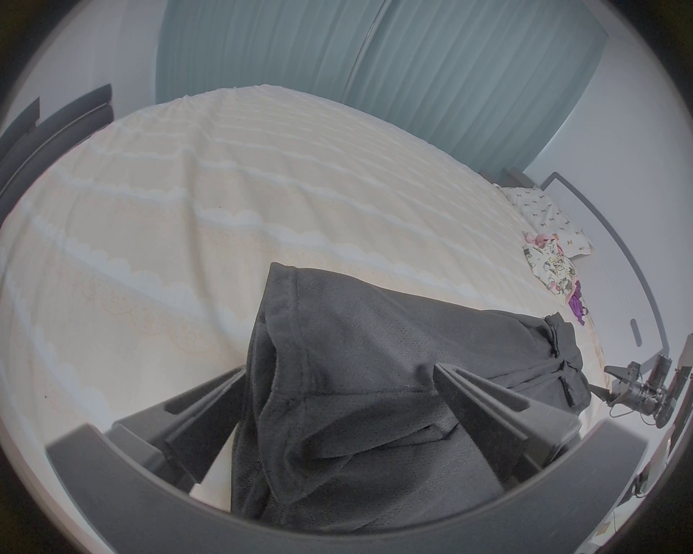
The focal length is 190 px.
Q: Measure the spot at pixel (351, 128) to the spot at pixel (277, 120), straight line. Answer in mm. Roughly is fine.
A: Just about 218 mm.
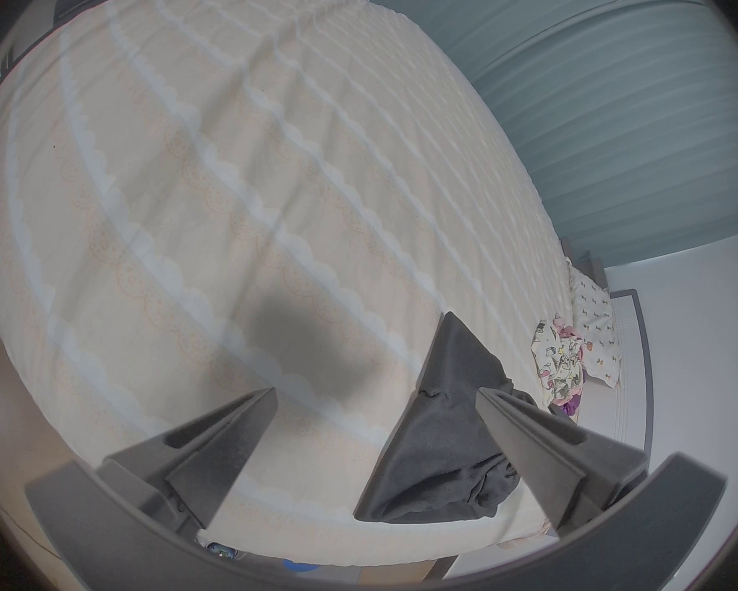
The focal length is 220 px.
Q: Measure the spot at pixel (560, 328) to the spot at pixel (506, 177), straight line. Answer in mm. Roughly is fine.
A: Just about 518 mm.
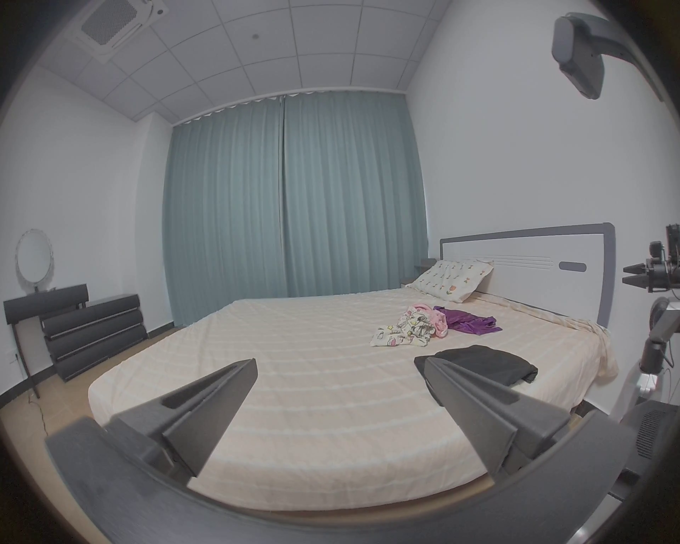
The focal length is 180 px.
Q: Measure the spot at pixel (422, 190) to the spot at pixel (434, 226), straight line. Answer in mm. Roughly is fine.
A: Just about 487 mm.
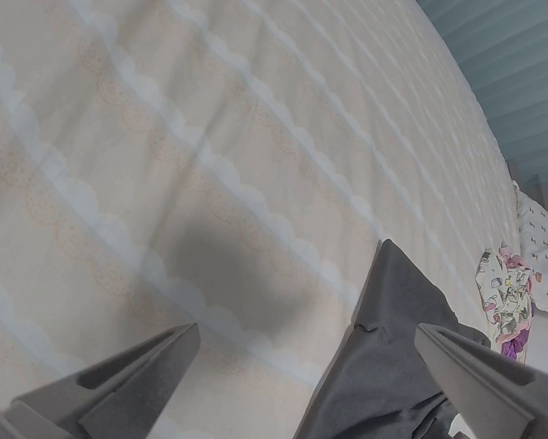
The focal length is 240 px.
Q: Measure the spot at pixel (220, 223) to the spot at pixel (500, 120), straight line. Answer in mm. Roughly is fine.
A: Just about 1773 mm.
